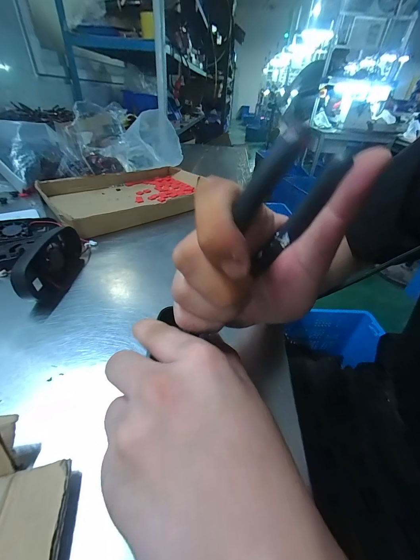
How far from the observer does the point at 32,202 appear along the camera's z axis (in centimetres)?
51.0

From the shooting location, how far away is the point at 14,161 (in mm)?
503

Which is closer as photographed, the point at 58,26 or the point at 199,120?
the point at 58,26

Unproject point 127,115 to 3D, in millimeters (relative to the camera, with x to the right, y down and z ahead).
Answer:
(-398, -790, 1151)

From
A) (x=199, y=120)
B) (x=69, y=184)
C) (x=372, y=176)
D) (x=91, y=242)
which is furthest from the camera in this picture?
(x=199, y=120)

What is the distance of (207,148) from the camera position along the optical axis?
108.7 cm

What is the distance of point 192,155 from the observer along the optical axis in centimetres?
107.4

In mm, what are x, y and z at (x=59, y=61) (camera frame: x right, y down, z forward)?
(-650, -944, 1035)

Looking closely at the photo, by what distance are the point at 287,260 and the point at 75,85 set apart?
148.6 centimetres

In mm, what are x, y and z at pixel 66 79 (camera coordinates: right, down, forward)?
(-630, -876, 1047)

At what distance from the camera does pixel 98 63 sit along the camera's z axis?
1.328 meters

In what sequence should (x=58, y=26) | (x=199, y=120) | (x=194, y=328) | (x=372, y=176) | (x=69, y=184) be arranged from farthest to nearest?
(x=199, y=120) > (x=58, y=26) > (x=69, y=184) > (x=194, y=328) > (x=372, y=176)

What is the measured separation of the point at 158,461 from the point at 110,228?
363 millimetres

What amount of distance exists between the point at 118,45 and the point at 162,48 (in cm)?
20.2

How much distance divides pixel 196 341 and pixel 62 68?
149.3 centimetres

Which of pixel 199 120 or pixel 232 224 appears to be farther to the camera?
pixel 199 120

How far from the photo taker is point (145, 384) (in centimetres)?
10.6

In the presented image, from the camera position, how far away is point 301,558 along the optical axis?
0.263 ft

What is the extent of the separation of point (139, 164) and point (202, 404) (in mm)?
757

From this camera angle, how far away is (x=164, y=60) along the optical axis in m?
1.099

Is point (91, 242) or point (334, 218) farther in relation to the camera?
point (91, 242)

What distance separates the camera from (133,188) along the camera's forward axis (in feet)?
1.834

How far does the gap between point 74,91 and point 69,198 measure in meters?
0.965
